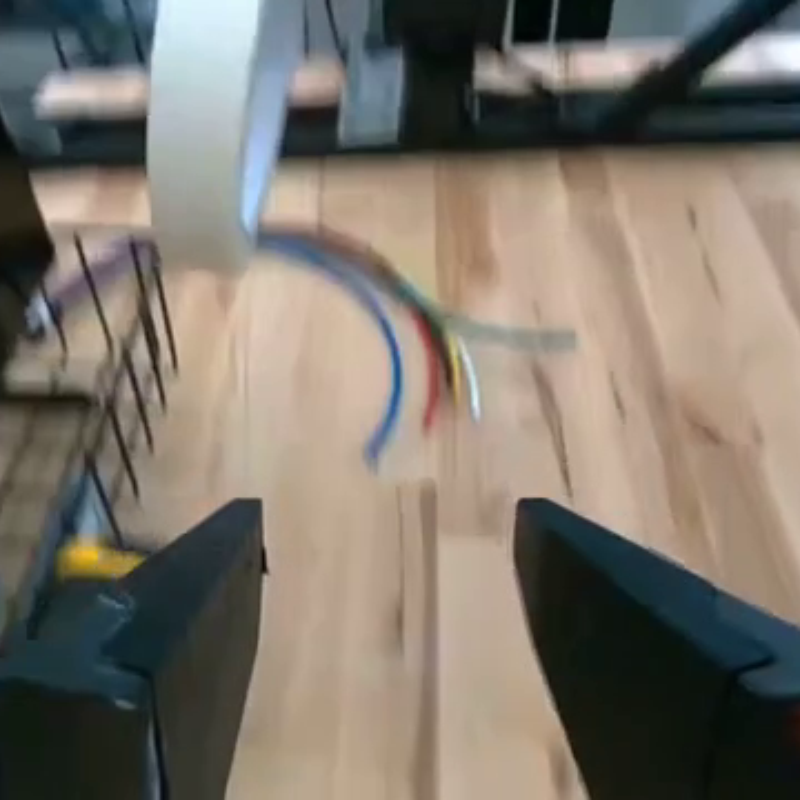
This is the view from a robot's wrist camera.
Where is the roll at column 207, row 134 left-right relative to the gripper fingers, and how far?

left by 3.6 cm

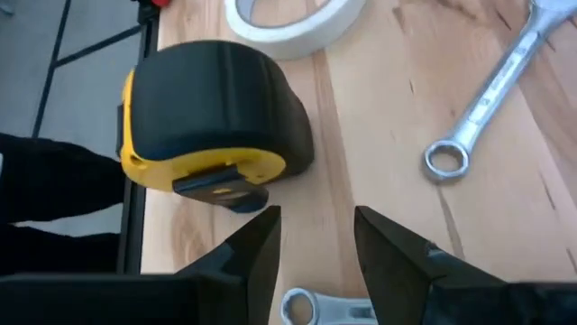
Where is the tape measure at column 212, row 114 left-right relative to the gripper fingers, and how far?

left by 3.8 cm

